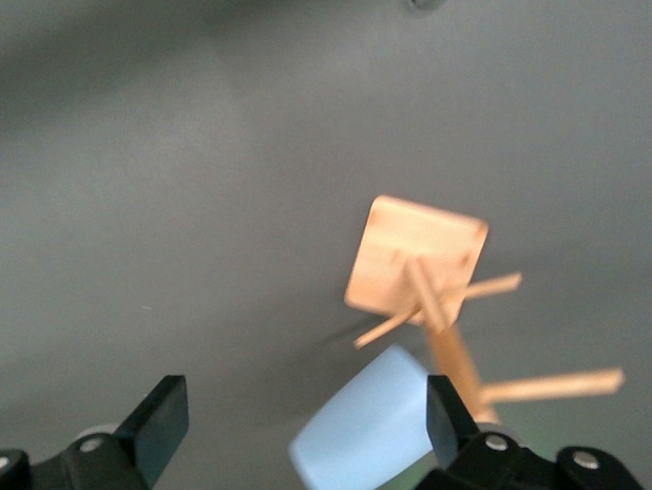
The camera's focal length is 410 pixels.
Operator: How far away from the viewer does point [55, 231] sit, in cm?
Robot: Approx. 61.7cm
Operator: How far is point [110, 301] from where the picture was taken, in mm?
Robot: Approx. 639mm
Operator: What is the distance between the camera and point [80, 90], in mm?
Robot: Approx. 560mm
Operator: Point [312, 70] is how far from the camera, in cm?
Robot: Approx. 52.9cm
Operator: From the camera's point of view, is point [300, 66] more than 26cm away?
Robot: Yes
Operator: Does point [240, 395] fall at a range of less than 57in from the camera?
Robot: Yes
